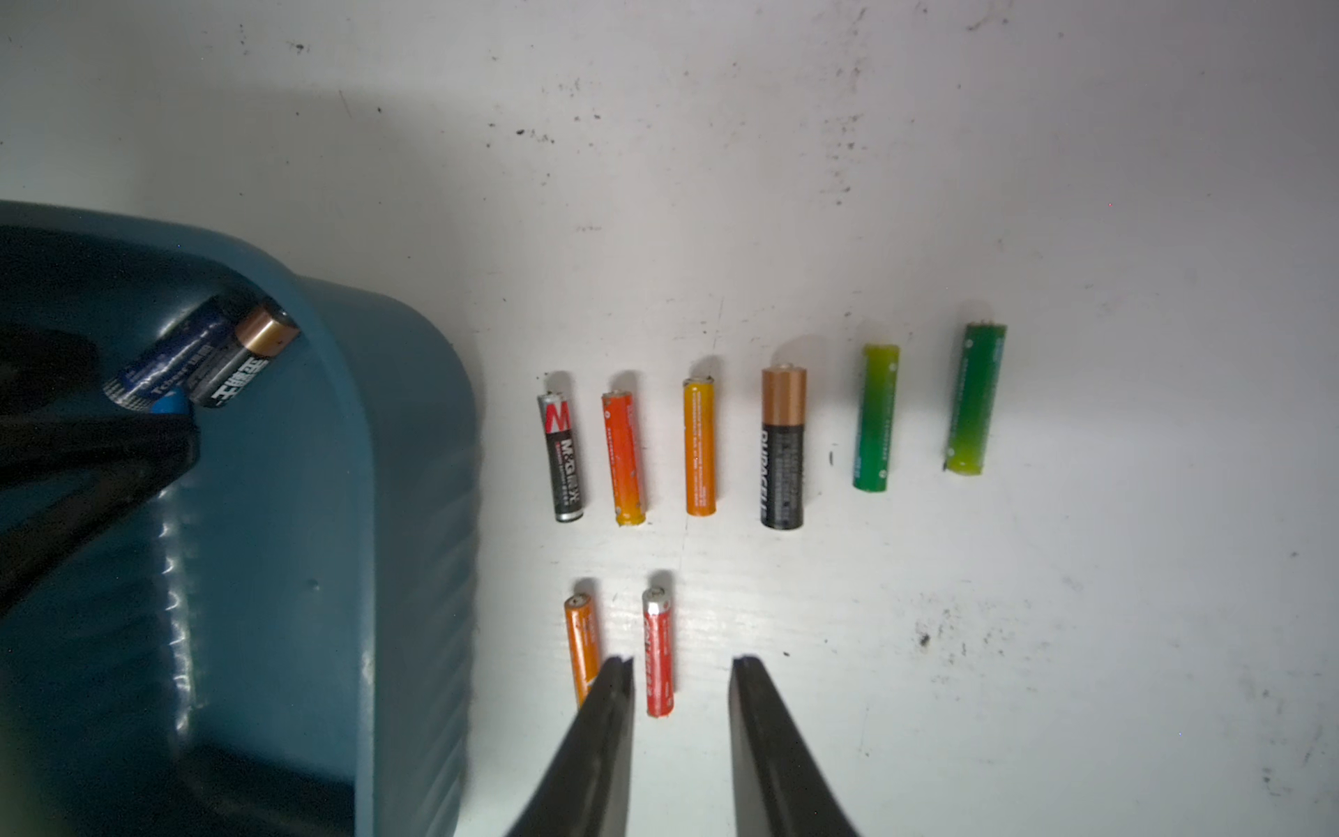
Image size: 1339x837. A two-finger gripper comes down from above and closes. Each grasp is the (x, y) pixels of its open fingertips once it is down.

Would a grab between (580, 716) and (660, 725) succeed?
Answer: No

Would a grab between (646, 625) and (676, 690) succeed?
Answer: No

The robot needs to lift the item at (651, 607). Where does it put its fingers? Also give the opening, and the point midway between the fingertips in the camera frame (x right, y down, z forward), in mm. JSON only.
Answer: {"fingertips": [[619, 642], [704, 649]], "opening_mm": 32, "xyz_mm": [-3, 78, 172]}

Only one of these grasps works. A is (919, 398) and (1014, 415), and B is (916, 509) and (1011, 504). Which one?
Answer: A

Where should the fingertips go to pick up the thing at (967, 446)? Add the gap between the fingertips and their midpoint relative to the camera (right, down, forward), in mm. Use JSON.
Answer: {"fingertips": [[918, 398], [1016, 395]], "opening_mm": 28, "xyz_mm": [93, -6, 146]}

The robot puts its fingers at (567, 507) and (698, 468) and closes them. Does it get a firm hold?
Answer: No

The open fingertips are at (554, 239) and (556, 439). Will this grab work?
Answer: No

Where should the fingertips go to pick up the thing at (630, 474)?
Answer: [[618, 370], [634, 536]]

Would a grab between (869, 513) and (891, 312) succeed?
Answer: Yes

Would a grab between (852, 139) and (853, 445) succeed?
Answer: No

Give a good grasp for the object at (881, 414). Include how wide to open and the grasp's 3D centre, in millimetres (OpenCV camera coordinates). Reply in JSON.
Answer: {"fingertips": [[861, 552], [881, 266]], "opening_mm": 86, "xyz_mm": [65, 0, 150]}

